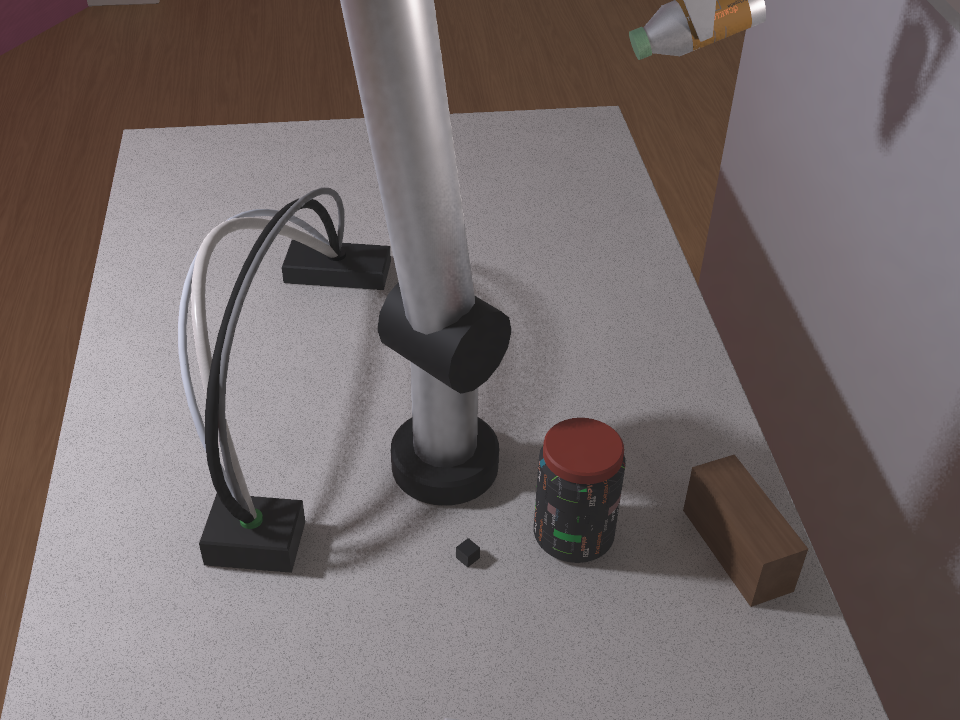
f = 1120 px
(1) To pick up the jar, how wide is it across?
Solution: 7.7 centimetres
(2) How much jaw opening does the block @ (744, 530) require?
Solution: 7.6 centimetres
